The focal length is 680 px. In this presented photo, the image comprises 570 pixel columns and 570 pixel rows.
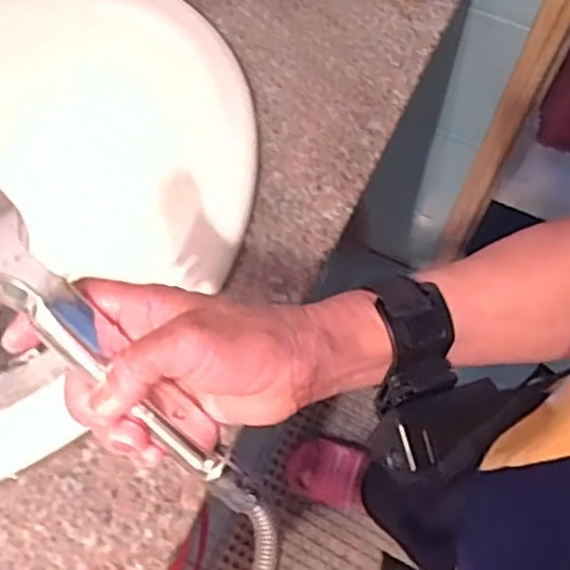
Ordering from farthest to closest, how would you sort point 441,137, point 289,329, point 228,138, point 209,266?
point 441,137 > point 228,138 > point 209,266 > point 289,329

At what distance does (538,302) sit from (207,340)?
178mm

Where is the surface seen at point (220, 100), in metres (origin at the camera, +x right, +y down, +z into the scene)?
(-0.062, -0.180, 0.640)

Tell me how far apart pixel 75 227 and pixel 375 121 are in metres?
0.322

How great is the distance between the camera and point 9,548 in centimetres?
48.3

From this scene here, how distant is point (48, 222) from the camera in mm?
706

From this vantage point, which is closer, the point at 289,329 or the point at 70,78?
the point at 289,329

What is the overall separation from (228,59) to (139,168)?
0.477 ft

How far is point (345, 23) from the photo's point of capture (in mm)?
678

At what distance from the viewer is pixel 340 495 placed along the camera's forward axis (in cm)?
123.8

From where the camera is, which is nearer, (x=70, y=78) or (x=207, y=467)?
(x=207, y=467)

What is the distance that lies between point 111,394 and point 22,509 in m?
0.226

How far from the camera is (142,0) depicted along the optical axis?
0.659 meters

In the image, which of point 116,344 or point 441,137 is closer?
point 116,344

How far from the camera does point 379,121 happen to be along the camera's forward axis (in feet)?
2.070

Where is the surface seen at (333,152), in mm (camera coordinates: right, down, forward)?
(45, -124, 613)

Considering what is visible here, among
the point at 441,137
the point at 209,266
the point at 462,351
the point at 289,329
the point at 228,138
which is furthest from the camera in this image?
the point at 441,137

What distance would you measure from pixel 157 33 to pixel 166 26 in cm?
1.1

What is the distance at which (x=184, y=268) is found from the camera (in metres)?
0.550

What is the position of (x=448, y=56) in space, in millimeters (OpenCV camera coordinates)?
(275, -385, 1089)

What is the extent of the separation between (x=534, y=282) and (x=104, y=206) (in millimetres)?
470

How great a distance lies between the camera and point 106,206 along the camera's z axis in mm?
701

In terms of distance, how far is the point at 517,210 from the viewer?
57.40 inches
